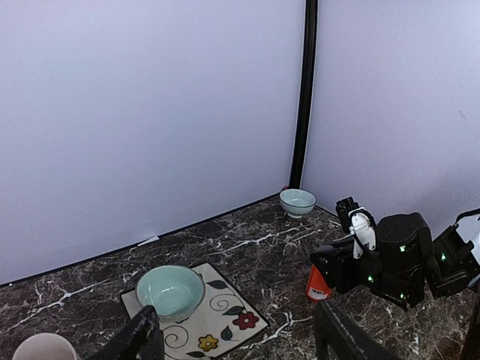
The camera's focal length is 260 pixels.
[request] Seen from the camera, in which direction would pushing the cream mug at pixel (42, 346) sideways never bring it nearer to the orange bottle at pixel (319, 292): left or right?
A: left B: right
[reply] A
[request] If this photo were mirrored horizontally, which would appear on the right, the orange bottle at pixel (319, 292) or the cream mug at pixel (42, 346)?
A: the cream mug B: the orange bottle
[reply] A
